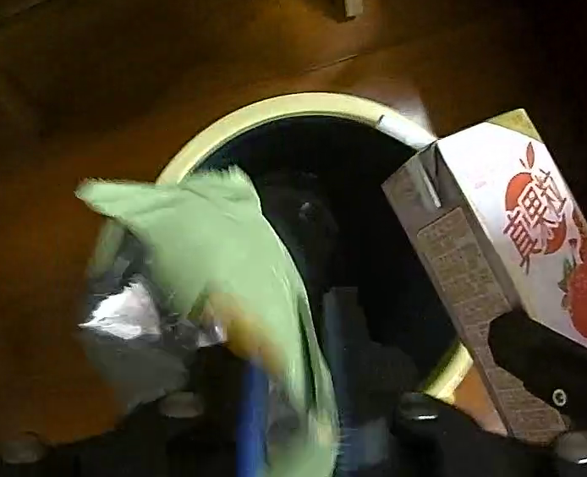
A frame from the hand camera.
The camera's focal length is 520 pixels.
Question: Can you tell how far the spot at pixel 518,103 is from the camera? Answer in a sentence.
Answer: I'd estimate 57.2 cm.

Question: how about the spot at pixel 31,190, is it farther than 30 cm from the camera
Answer: yes

Question: If you measured from the camera, would the spot at pixel 576,121 or the spot at pixel 541,332 be closer? Answer in a sentence.
Answer: The spot at pixel 541,332 is nearer.

Question: For my depth test, please say which of the spot at pixel 229,134 and the spot at pixel 567,302 is the farther object. Answer in a sentence.
Answer: The farther one is the spot at pixel 229,134.

